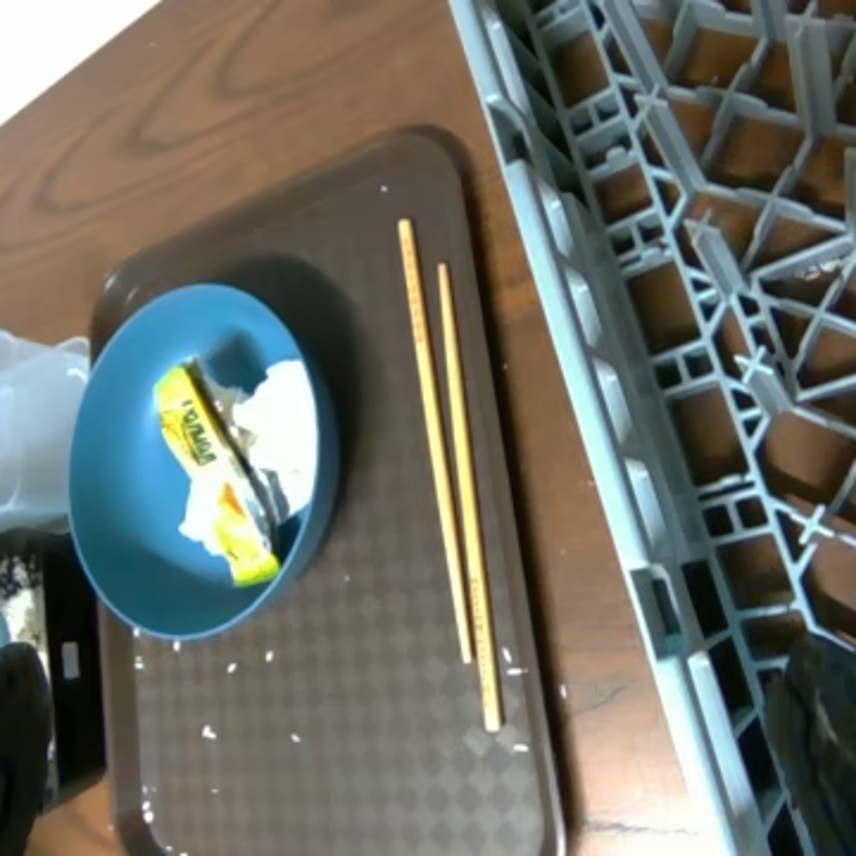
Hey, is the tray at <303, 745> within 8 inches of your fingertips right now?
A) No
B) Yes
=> A
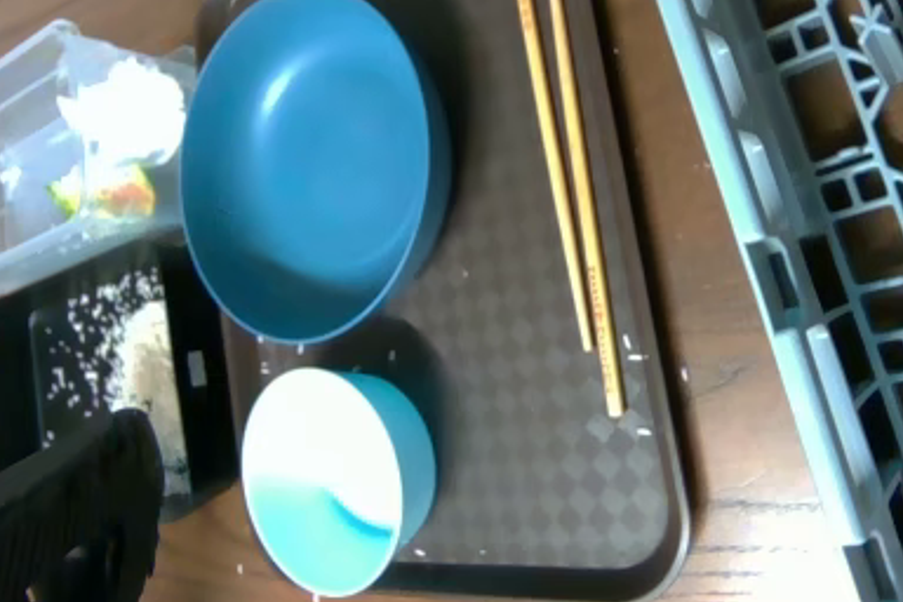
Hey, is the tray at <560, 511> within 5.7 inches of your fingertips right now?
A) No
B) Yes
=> A
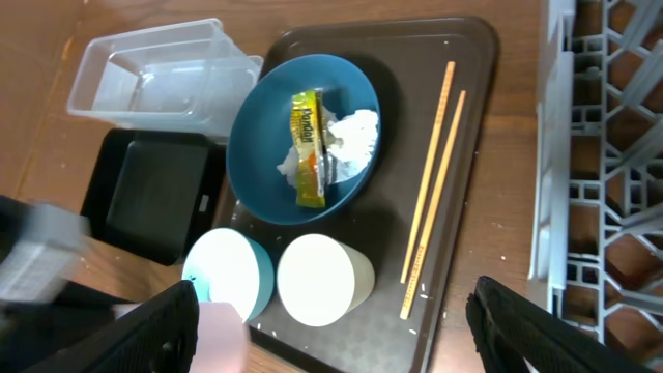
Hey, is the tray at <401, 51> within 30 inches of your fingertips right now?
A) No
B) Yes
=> B
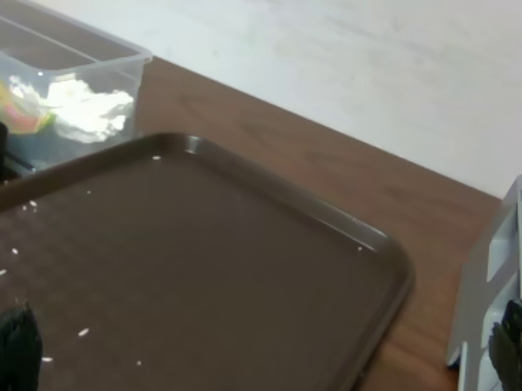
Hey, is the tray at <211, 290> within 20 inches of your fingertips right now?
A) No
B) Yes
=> B
